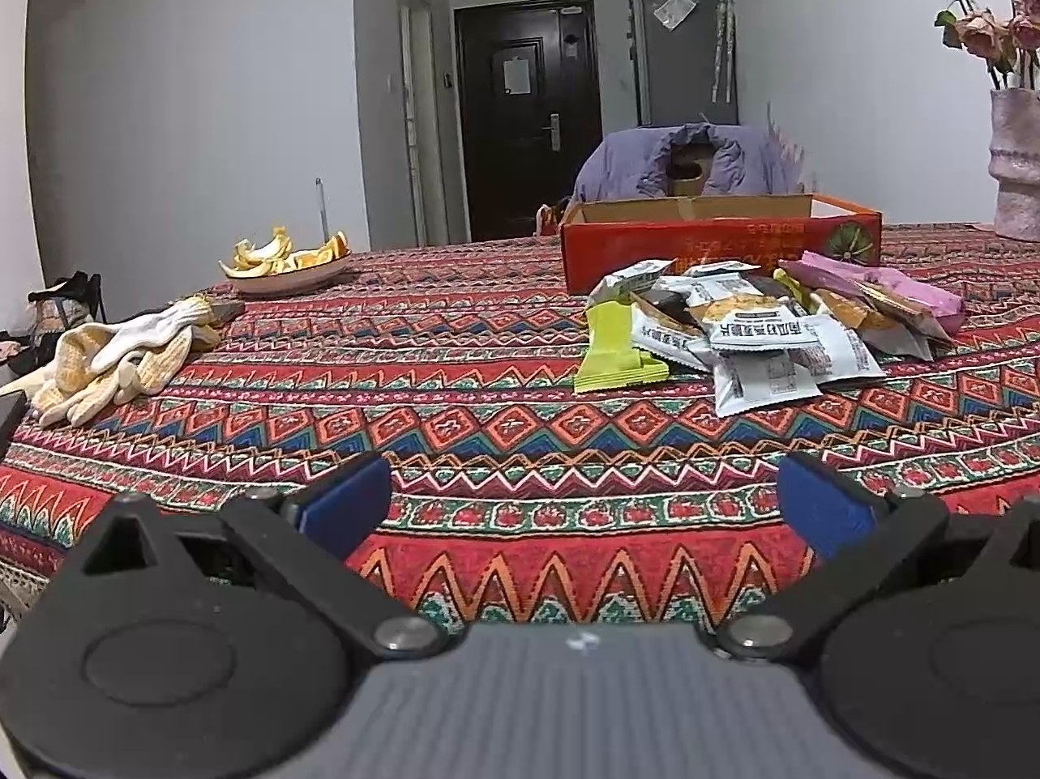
Teleop here, how wide is the white packet at x=746, y=380 so I can set the jaws, in meters? Return JSON.
=> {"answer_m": 0.031}
Which is nearer in depth, the red cardboard box at x=759, y=231 or the pink vase at x=1025, y=117? Return JSON.
=> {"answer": "red cardboard box"}
